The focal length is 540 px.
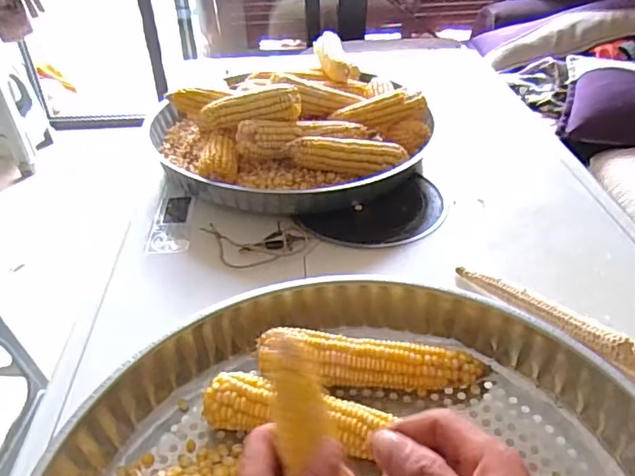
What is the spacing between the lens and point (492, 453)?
30.4 centimetres

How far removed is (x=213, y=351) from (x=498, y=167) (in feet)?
1.879

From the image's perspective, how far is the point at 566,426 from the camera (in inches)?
19.22

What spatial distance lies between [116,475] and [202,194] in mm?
420

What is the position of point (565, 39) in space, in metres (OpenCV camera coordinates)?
(0.761, -0.611, 1.673)

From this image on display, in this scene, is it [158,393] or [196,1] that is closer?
[158,393]

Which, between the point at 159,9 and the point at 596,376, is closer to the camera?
the point at 596,376

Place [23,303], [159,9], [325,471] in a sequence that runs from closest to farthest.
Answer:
[325,471] < [23,303] < [159,9]

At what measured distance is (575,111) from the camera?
1451 mm

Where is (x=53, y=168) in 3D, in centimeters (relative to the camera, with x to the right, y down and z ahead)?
(-101.3, -26.8, 208.4)

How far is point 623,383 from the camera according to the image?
0.452 meters

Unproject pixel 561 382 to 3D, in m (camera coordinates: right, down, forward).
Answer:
(0.226, 0.134, 0.502)

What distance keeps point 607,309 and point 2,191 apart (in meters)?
2.016

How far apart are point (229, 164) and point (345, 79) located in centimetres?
29.6

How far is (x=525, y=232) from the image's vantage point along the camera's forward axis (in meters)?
0.734

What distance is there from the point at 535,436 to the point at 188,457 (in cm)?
30.9

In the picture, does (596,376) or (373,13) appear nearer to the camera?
(596,376)

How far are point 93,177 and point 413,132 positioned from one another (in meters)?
1.589

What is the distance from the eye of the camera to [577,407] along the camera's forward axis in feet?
1.616

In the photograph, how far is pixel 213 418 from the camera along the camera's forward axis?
1.568ft

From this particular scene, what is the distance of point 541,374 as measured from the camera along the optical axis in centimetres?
51.7

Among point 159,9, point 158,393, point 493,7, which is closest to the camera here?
point 158,393

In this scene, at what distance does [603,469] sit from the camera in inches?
17.90
